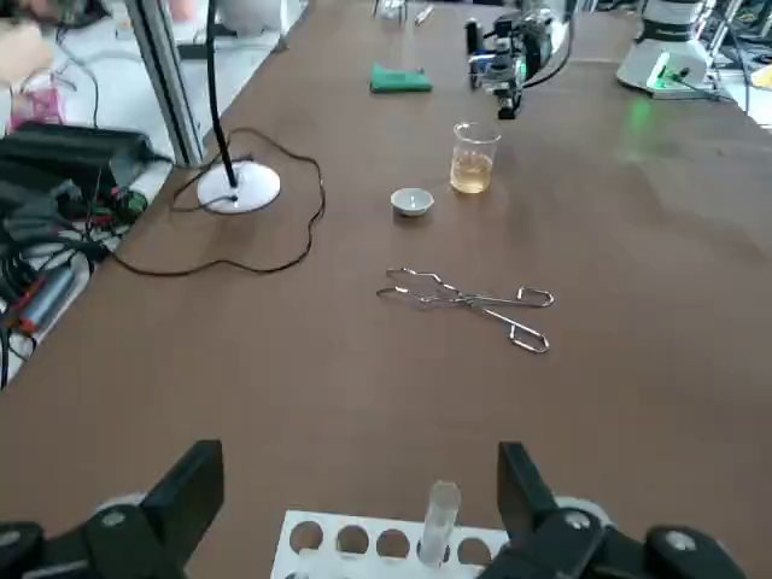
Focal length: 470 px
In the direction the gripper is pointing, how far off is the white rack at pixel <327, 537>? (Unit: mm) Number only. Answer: 154
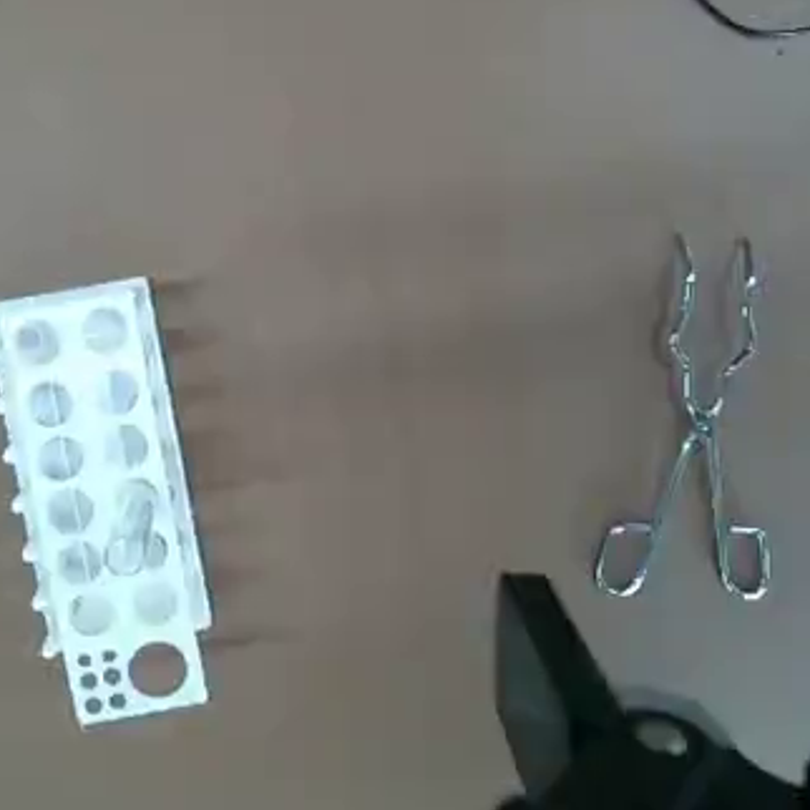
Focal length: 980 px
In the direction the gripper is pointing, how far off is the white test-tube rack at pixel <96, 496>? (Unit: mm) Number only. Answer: 332
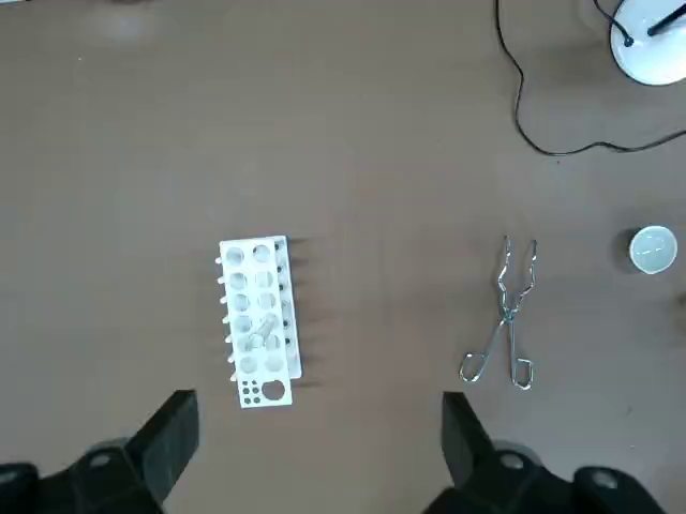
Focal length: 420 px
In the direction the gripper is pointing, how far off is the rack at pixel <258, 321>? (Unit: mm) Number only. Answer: 375
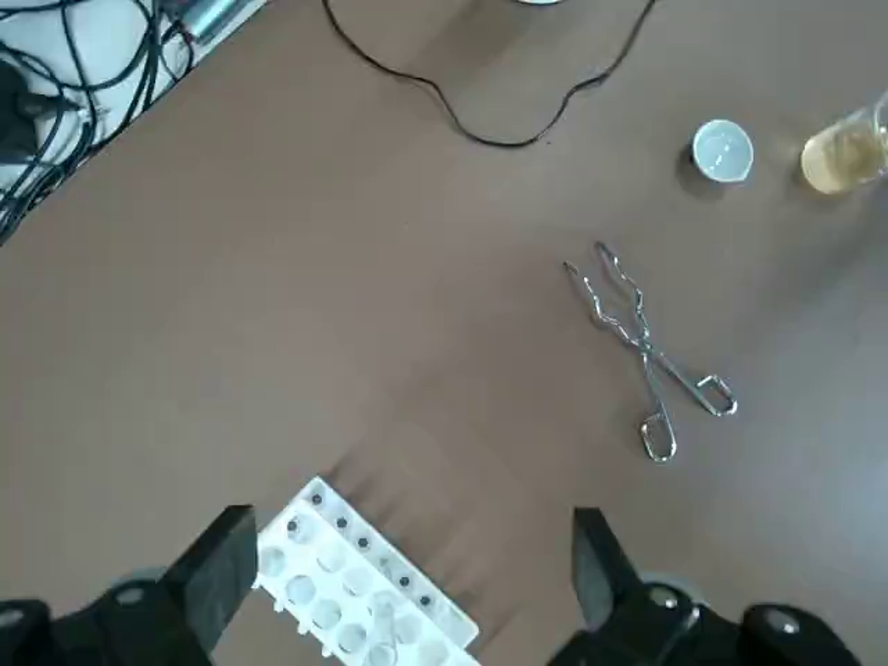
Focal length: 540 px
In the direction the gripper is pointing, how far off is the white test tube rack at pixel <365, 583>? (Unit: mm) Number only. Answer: 250
